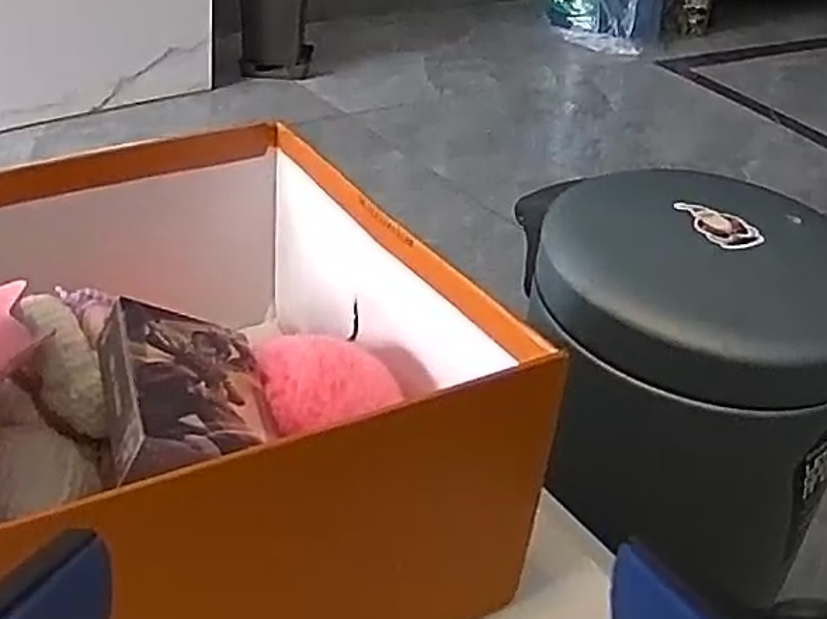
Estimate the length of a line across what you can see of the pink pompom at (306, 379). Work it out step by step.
Real size ≈ 4.5 cm
Edge pixels: (265, 390), (380, 362)
Size in the image = √((380 - 265)² + (390 - 362)²) = 118 px
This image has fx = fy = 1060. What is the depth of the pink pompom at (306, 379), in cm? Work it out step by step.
Distance from the camera = focal length · real size / size in the image = 1060 · 4.5 / 118 = 40.4 cm
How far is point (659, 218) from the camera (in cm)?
66.7
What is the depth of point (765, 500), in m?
0.621
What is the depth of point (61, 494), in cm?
36.5
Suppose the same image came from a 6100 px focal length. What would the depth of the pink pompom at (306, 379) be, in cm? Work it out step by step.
Distance from the camera = focal length · real size / size in the image = 6100 · 4.5 / 118 = 232.6 cm
